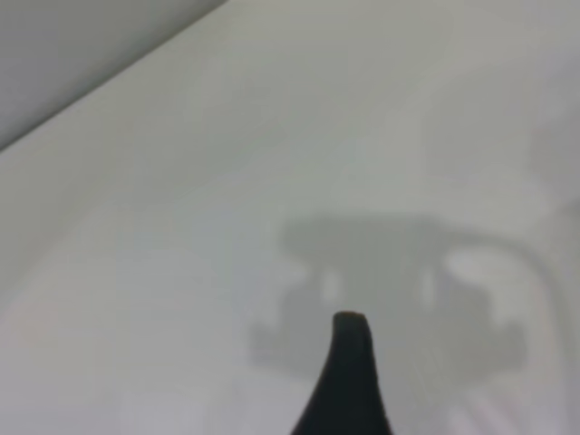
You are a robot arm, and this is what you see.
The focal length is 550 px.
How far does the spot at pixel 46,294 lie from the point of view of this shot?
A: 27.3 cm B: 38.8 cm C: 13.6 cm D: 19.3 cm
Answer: B: 38.8 cm
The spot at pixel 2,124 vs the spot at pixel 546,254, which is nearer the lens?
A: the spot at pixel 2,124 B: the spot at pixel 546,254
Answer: B: the spot at pixel 546,254
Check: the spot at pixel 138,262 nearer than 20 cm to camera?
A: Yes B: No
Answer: B: No
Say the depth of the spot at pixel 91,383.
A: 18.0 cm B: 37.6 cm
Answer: B: 37.6 cm
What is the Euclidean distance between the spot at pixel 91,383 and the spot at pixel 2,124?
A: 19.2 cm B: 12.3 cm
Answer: A: 19.2 cm
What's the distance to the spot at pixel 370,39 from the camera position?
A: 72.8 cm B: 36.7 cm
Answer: B: 36.7 cm
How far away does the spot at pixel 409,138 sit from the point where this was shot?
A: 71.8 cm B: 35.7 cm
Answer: B: 35.7 cm
